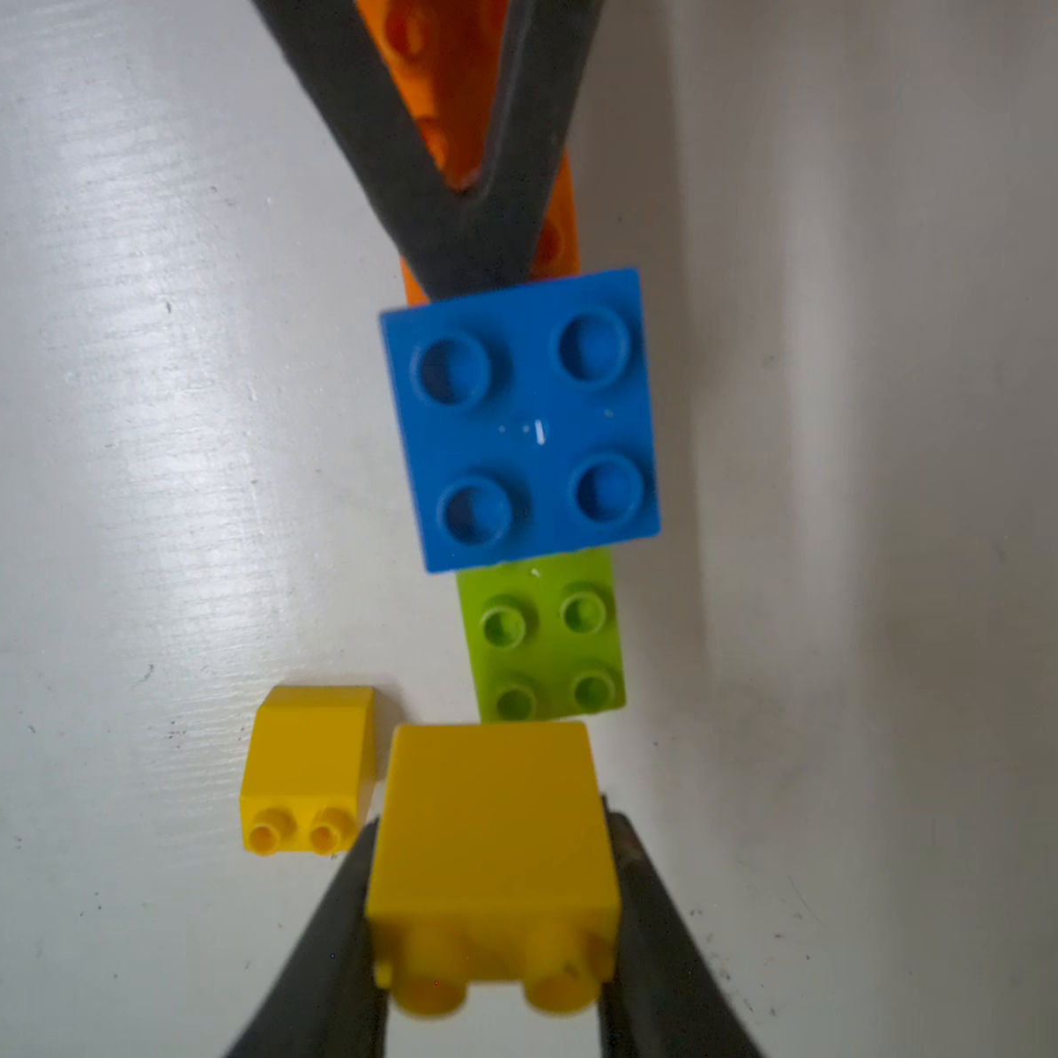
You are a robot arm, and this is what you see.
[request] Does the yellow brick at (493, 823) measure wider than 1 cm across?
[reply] yes
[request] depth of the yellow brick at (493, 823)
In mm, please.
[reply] 83 mm
